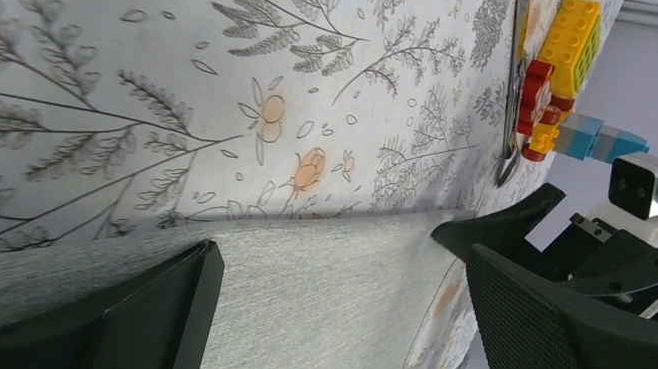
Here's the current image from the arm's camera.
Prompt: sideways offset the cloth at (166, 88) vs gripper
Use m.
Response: Left: 0.046 meters.

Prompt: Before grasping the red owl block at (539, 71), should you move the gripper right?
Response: Yes.

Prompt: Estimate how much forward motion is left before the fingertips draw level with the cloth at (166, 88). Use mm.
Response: 14 millimeters.

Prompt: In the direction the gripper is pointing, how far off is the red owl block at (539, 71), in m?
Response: 0.255 meters.

